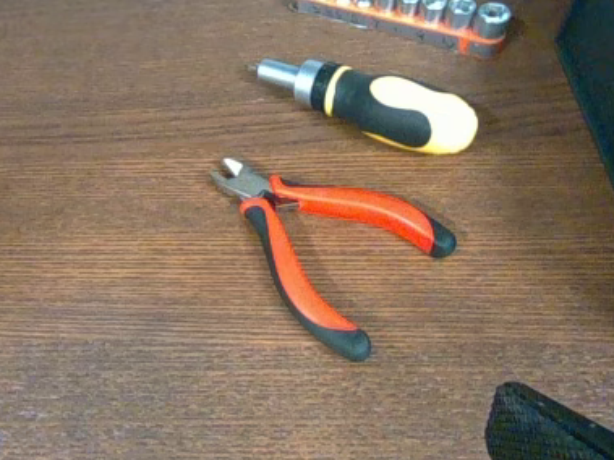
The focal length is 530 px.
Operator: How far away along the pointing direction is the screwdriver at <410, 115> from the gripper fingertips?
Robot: That'd be 15.4 centimeters.
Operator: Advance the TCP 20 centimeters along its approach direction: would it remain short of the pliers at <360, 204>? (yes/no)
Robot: No.
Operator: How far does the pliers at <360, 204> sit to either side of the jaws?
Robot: 5.0 centimeters to the right, approximately.
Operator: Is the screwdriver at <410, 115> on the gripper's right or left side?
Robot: Right, I think.
